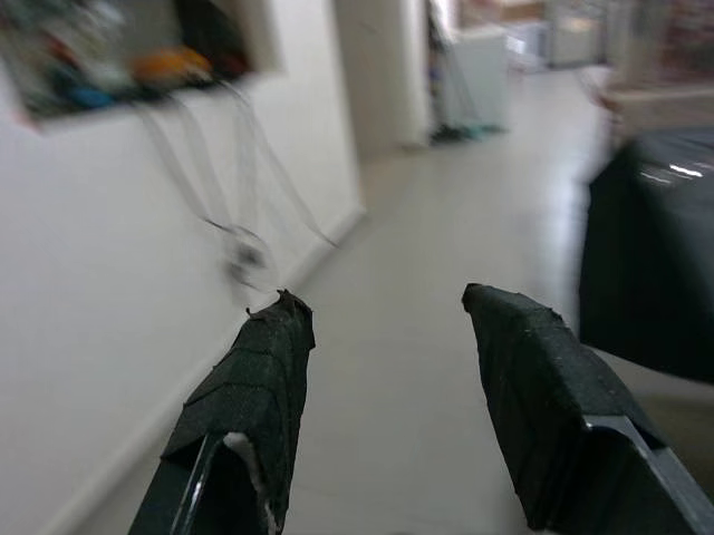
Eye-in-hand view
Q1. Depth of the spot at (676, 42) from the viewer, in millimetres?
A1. Its depth is about 961 mm.

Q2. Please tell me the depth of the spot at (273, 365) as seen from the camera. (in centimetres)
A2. About 7.5 cm from the camera.

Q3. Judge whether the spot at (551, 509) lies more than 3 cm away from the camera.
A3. Yes

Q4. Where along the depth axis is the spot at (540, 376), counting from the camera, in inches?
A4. Close to 2.8 in.

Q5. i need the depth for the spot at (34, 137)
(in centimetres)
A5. About 85.7 cm.

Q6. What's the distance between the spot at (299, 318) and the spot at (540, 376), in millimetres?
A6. Roughly 51 mm.

